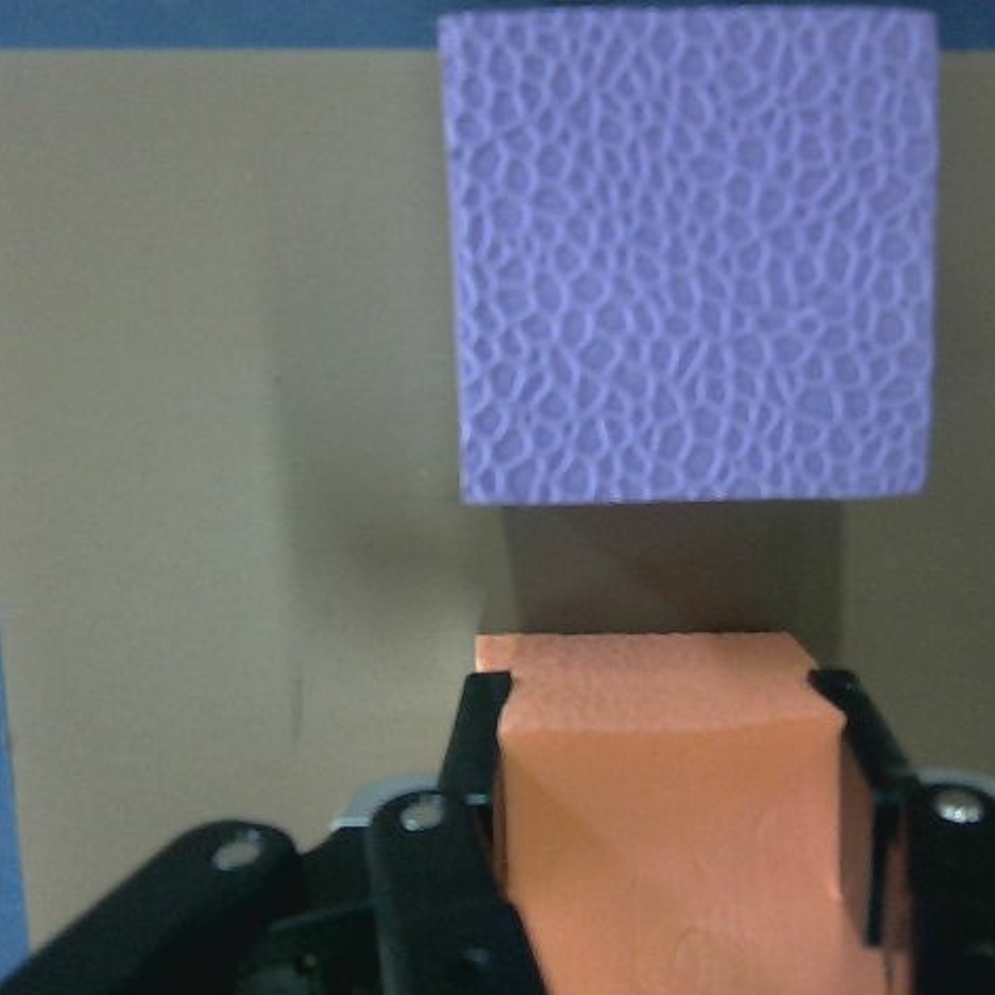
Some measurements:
- tool tip to the orange block: 0.023 meters
